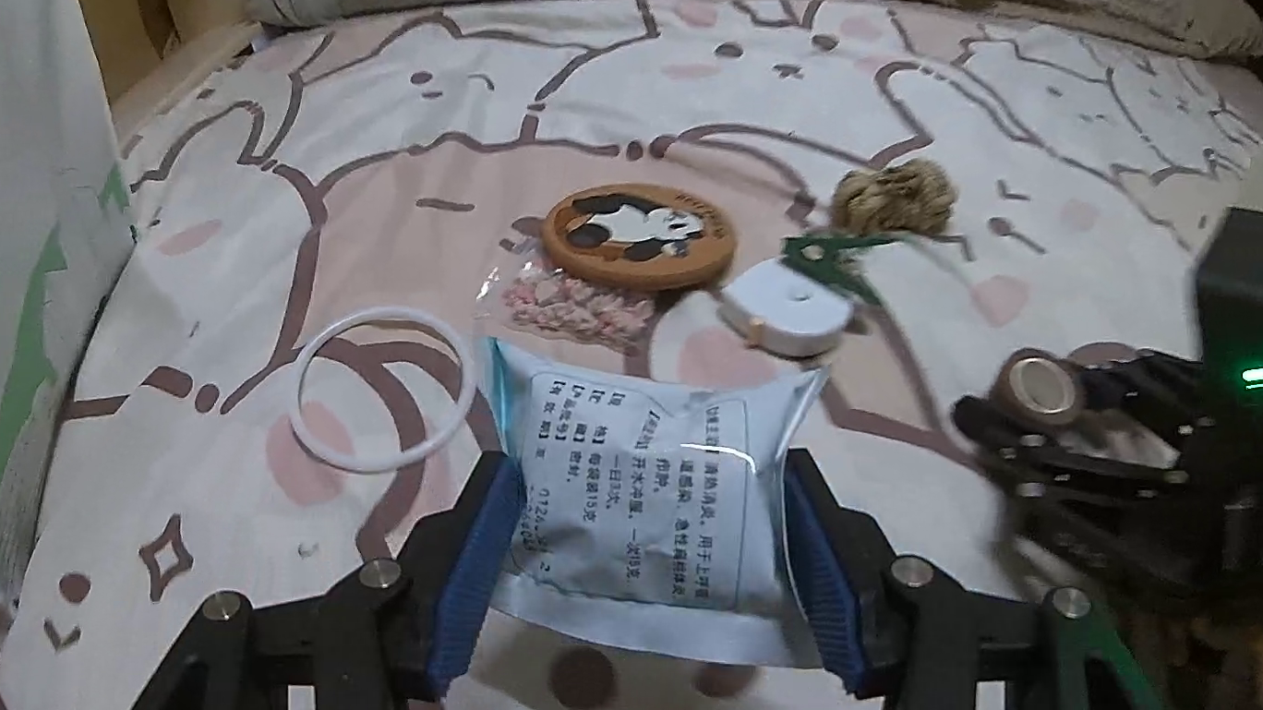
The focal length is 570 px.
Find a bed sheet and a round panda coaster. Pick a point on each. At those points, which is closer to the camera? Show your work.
Bed sheet: at (370, 162), depth ≈ 33.3 cm
Round panda coaster: at (627, 237), depth ≈ 27.3 cm
Comparison: 27.3 < 33.3
Closer: round panda coaster
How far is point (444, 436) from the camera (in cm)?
20.4
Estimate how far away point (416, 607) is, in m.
0.07
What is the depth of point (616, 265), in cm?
25.3
